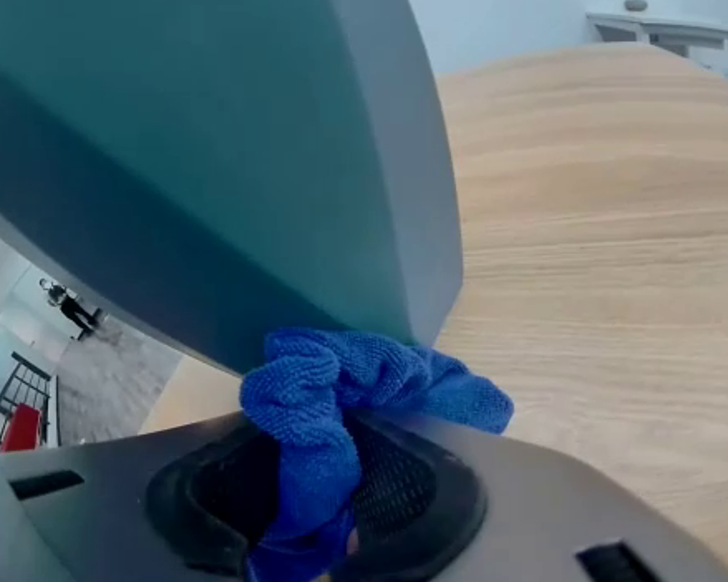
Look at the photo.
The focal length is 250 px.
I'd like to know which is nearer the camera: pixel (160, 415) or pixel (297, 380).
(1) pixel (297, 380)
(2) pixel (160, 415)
(1)
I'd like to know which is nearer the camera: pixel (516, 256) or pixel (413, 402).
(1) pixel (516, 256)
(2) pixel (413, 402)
(2)
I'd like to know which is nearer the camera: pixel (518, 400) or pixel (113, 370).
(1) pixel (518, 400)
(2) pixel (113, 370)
(1)
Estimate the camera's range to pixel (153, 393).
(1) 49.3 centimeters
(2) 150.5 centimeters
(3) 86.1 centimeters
(2)
